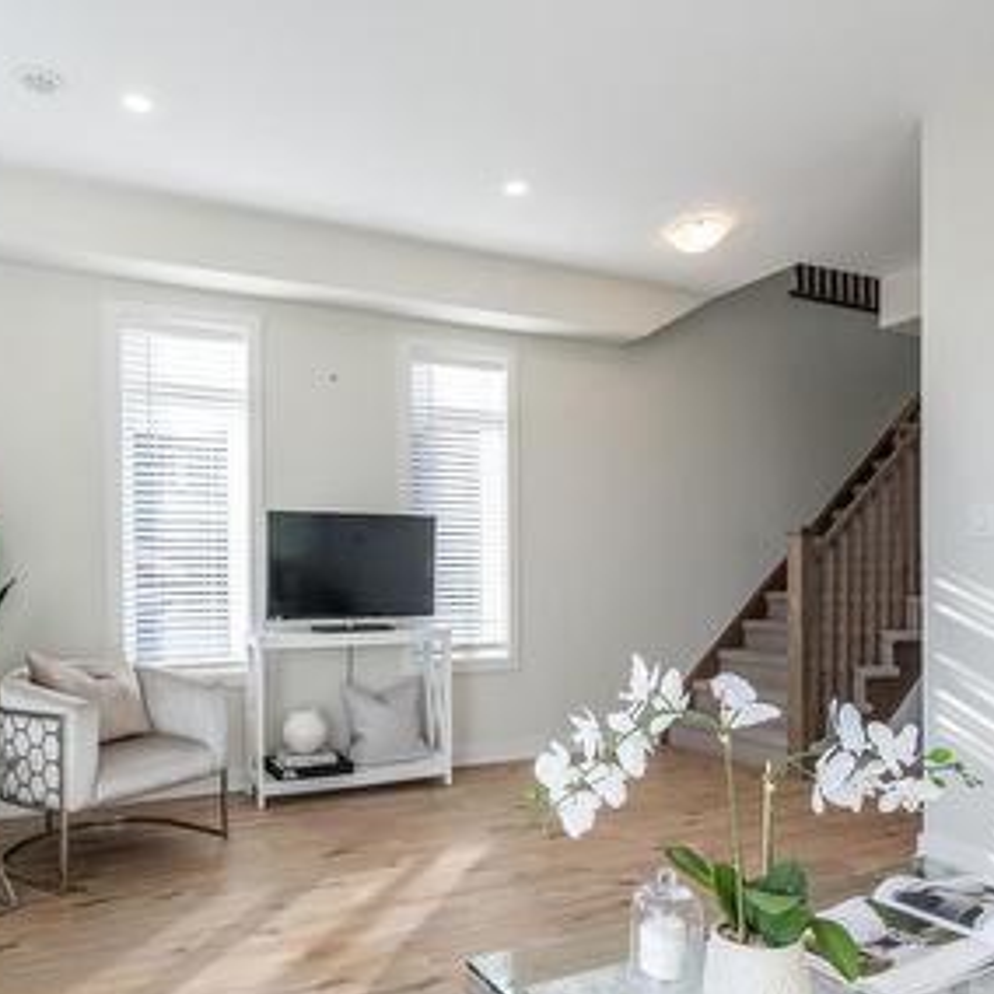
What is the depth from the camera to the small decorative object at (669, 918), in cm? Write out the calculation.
Edges: (665, 866), (665, 983)
Real span across the line of sight ≈ 20.4 cm
Span in pixels = 983 − 866 = 117 px
Focal length ≈ 860 px
Depth = focal length × real span / span in pixels = 860 × 20.4 / 117 = 149.9 cm
